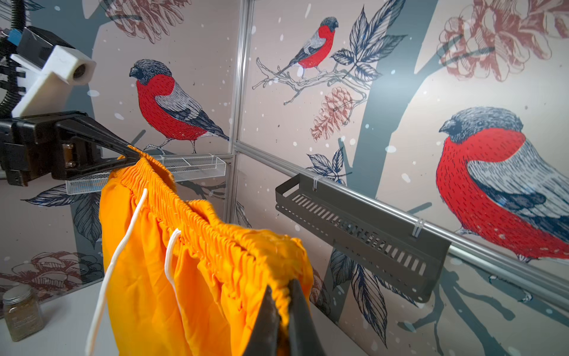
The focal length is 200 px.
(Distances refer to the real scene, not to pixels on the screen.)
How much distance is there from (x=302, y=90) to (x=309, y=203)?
354 millimetres

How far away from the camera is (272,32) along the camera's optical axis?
727 millimetres

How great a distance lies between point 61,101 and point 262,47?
67.4cm

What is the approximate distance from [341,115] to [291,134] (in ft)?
0.637

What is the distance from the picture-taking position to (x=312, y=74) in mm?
644

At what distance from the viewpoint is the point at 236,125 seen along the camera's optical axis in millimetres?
893

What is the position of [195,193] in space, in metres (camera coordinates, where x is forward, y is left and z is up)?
(0.876, 0.387, -0.077)

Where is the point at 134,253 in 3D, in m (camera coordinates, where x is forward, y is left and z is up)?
(0.227, 0.169, -0.084)

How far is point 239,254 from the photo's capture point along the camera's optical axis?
105 millimetres

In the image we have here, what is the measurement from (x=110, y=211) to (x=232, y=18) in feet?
2.564

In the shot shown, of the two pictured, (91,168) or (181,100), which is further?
(181,100)

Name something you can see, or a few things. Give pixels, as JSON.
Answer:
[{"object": "orange shorts", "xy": [200, 277]}]

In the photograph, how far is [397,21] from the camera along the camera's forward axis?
47.9 cm

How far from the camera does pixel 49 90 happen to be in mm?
218

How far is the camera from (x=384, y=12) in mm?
494

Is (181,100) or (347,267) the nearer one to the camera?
(347,267)

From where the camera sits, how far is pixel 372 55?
522 mm

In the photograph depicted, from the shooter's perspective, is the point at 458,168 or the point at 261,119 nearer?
the point at 458,168
